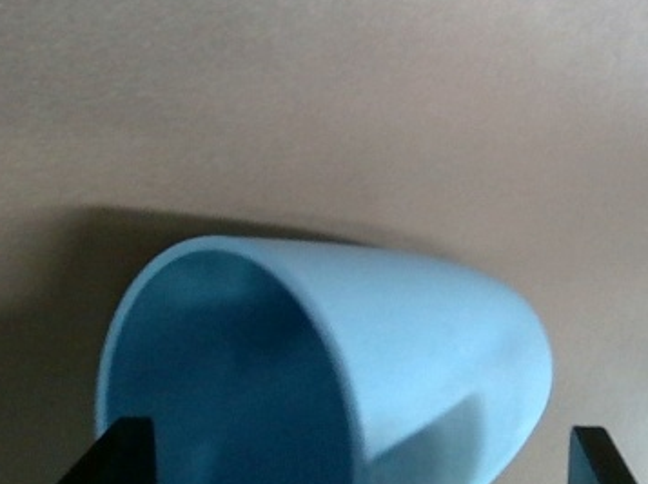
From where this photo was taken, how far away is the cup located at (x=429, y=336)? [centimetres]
15.1 centimetres
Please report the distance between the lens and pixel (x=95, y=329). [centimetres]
16.0 centimetres
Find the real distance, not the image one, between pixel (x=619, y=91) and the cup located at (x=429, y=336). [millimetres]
169 millimetres
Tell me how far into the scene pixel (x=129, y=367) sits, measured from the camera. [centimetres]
16.3 centimetres
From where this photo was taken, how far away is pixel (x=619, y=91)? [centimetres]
26.6 centimetres
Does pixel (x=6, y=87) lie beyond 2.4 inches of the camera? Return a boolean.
true
